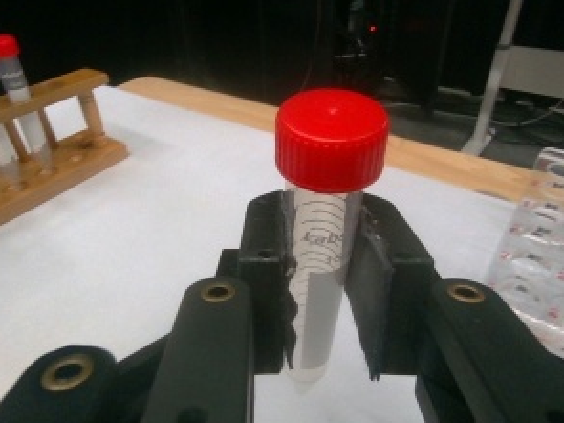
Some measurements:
distance from camera to the surface at (507,144)	164 cm
more distant: the surface at (429,23) or the surface at (117,211)	the surface at (429,23)
nearest pick (the surface at (121,326), the surface at (226,209))	the surface at (121,326)
the surface at (488,307) depth value	7 cm
the surface at (360,284) z distance from camera	9 cm
real distance the surface at (117,211) to the surface at (360,284)	31 cm
the surface at (507,144) distance from the surface at (226,209)	162 cm
